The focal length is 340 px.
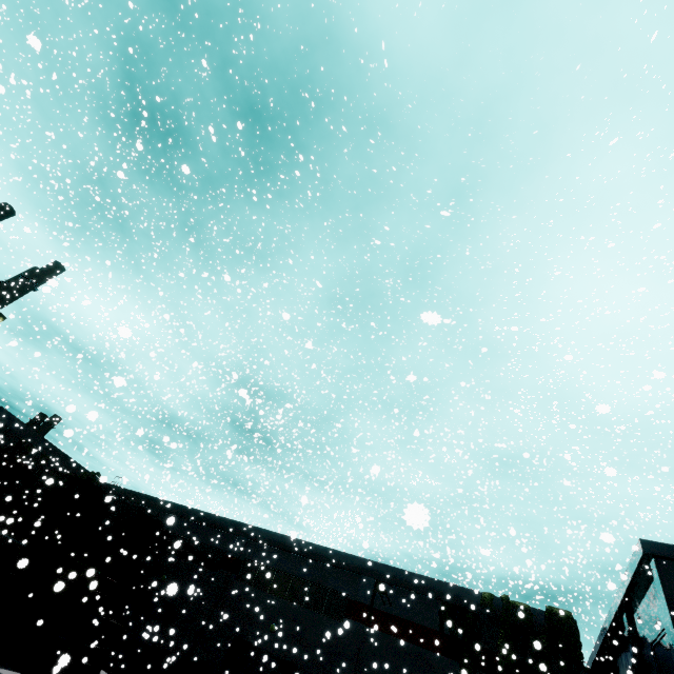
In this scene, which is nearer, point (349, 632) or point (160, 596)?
point (349, 632)

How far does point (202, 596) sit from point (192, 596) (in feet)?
3.10

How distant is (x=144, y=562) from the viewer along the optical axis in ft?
94.5

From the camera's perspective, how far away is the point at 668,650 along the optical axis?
18922 mm

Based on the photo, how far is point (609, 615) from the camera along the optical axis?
26.7 m

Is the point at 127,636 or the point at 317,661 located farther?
the point at 127,636

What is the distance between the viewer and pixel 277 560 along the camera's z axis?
2536 centimetres

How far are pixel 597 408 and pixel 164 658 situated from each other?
3189 centimetres

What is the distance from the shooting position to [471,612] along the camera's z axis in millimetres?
19422

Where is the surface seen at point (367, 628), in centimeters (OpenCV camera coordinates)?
(183, 1774, 2053)

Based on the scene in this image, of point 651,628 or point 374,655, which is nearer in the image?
point 374,655

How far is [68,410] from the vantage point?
706 centimetres

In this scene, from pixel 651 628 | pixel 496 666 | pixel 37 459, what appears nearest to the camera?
pixel 496 666

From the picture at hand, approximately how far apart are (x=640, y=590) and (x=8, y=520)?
108ft

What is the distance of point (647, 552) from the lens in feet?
61.4

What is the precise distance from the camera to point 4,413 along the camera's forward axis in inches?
1218

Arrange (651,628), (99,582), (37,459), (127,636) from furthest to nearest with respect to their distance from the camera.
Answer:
(37,459), (127,636), (651,628), (99,582)

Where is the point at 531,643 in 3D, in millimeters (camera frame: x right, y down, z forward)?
(10153, 16041, 17609)

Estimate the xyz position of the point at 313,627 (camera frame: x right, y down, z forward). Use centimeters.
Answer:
(-151, 1846, 2144)

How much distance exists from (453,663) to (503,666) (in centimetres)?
258

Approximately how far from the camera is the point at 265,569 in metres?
25.3

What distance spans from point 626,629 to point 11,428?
174ft

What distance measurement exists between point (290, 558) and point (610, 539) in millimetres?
25025
